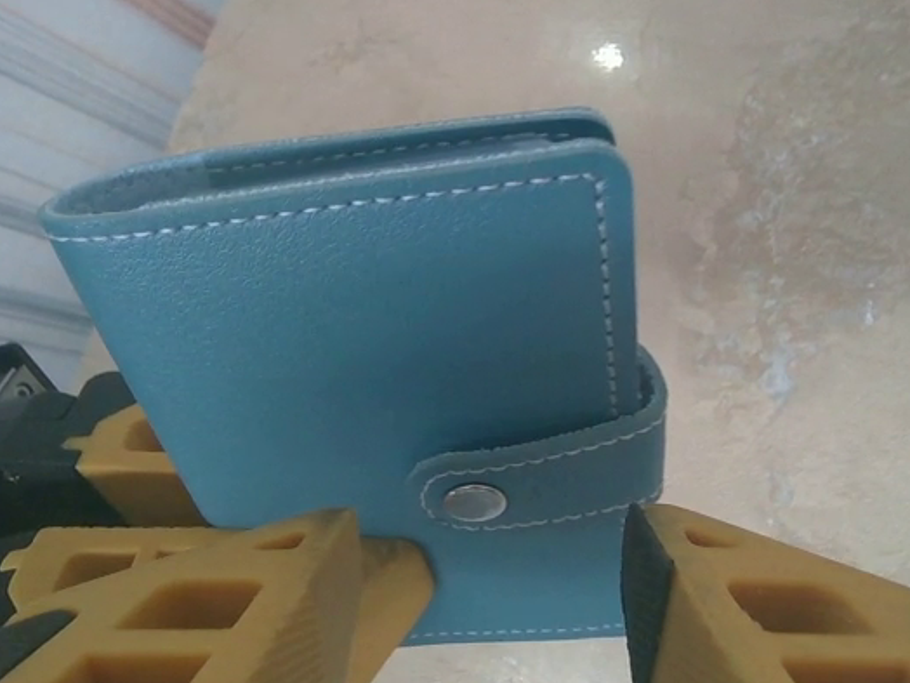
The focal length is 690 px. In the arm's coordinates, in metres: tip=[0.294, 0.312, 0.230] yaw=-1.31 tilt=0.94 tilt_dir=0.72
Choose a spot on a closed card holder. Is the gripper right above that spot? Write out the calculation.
Closed card holder: pixel (375, 331)
Spot straight below the gripper: (572, 538)
Error right in the image: about -0.007 m
Error up in the image: about 0.026 m
Image right, in the arm's axes = (cos(yaw), sin(yaw)) = (cos(-1.31), sin(-1.31)) = (0.258, -0.966)
Image up, in the arm's axes = (-sin(yaw), cos(yaw)) = (0.966, 0.258)
Move = error right * image right + error up * image up = -0.007 * (0.258, -0.966) + 0.026 * (0.966, 0.258) = (0.023, 0.013) m
Target = tip + move = (0.294, 0.312) + (0.023, 0.013) = (0.317, 0.325) m
Length of the move = sqrt(0.023^2 + 0.013^2) = 0.026 m
Lined up (within 0.02 m)? 0.026 >= 0.02, so no
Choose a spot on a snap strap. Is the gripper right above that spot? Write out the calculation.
Snap strap: pixel (547, 478)
Spot straight below the gripper: (572, 538)
Error right in the image: about 0.001 m
Error up in the image: about 0.009 m
Image right, in the arm's axes = (cos(yaw), sin(yaw)) = (cos(-1.31), sin(-1.31)) = (0.258, -0.966)
Image up, in the arm's axes = (-sin(yaw), cos(yaw)) = (0.966, 0.258)
Move = error right * image right + error up * image up = 0.001 * (0.258, -0.966) + 0.009 * (0.966, 0.258) = (0.009, 0.001) m
Target = tip + move = (0.294, 0.312) + (0.009, 0.001) = (0.303, 0.313) m
Length of the move = sqrt(0.009^2 + 0.001^2) = 0.009 m
Lined up (within 0.02 m)? 0.009 < 0.02, so yes
